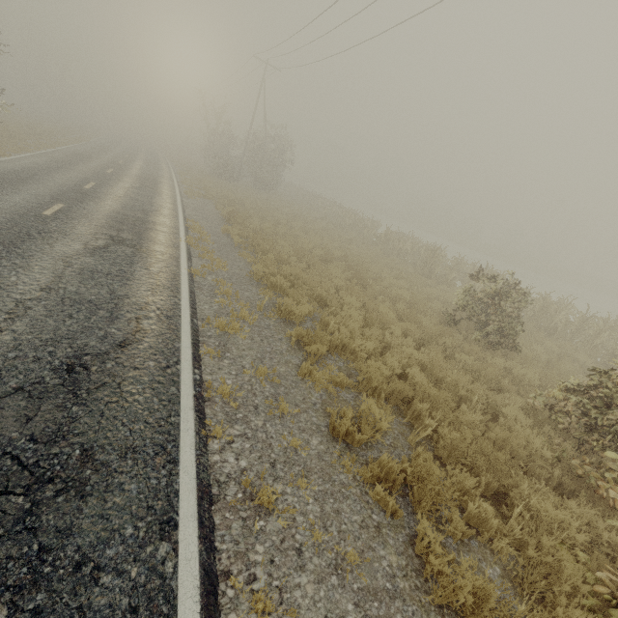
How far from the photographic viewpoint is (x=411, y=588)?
3098 millimetres

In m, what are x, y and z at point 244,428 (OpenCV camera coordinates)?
(-0.89, 1.66, 4.30)

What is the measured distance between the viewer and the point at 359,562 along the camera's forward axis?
3.18 m

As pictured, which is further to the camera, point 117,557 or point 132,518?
point 132,518

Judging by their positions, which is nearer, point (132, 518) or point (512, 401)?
point (132, 518)

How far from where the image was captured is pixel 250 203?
23.0 metres

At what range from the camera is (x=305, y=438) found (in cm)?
445

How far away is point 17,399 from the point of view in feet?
11.3

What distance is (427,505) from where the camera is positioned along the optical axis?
12.3ft

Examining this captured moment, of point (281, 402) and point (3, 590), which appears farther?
point (281, 402)

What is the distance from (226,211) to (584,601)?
52.5 feet

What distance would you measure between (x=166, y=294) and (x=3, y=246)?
3.38 meters

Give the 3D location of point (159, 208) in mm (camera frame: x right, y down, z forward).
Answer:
(-6563, -4439, 13594)

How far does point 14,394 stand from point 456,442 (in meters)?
5.96

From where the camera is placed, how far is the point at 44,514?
2605 millimetres

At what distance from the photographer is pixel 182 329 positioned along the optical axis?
18.9ft

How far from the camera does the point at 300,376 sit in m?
5.77

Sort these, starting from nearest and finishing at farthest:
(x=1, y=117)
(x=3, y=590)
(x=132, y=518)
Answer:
(x=3, y=590) < (x=132, y=518) < (x=1, y=117)

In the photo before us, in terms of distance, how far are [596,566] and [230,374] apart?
5.20 metres

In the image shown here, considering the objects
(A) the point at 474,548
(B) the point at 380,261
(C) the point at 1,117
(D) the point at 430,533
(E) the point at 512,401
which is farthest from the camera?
(C) the point at 1,117

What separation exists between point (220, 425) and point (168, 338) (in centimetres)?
201

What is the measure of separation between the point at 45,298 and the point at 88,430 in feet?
10.2

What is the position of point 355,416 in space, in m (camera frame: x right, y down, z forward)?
(0.79, 1.81, 5.19)
